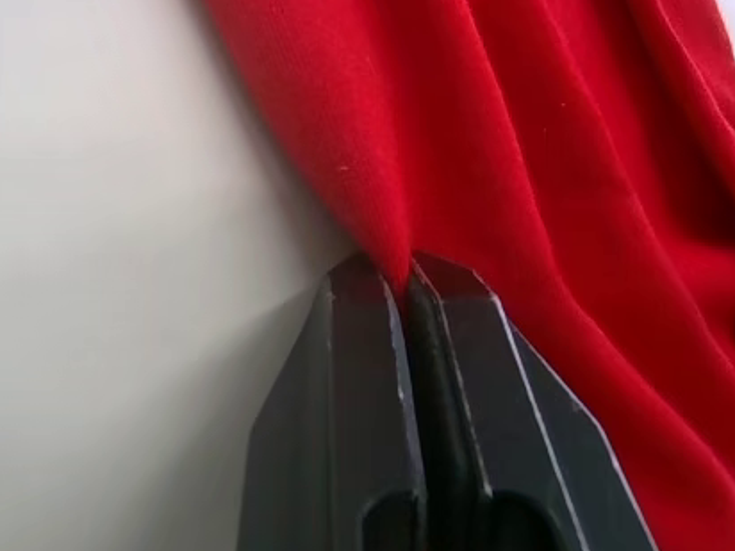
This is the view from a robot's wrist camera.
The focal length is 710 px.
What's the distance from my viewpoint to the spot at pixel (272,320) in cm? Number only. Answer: 9.4
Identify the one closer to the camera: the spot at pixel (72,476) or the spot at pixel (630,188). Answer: spot at pixel (72,476)
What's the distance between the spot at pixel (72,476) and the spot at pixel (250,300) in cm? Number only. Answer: 3.0
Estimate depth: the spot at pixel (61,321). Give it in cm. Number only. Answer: 7.7
